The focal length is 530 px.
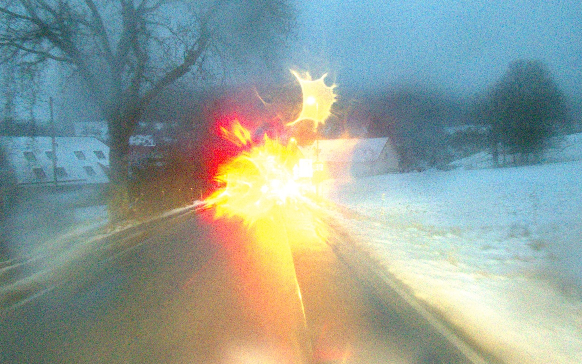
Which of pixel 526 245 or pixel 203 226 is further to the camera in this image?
pixel 203 226

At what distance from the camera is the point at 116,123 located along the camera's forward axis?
23.7m

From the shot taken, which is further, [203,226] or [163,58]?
[163,58]

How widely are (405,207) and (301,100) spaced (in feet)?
71.2

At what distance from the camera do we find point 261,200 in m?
29.5

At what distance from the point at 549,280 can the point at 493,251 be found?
11.3ft

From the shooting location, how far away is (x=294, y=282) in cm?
731

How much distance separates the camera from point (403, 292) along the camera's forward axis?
6824 millimetres

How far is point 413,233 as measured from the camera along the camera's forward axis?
50.4 ft

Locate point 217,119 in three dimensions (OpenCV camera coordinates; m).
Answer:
(-9.76, -7.89, 70.51)

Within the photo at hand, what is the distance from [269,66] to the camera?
27816 millimetres

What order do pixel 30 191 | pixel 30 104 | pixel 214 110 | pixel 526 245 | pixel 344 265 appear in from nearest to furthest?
pixel 344 265, pixel 526 245, pixel 30 104, pixel 214 110, pixel 30 191

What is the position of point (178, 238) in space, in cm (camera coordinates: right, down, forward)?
(-294, 139, 1384)

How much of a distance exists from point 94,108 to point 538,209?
1968 centimetres

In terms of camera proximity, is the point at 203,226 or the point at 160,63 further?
the point at 160,63

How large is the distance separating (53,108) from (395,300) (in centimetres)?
3770

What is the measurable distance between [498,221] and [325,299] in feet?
46.7

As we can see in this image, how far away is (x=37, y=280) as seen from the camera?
8.44 m

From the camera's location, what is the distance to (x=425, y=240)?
12.8 meters

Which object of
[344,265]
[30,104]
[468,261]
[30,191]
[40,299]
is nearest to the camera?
[40,299]

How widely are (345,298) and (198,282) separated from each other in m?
2.22

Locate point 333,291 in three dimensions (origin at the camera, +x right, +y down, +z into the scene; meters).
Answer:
(0.55, 1.35, 6.85)

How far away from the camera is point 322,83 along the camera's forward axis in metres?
49.4
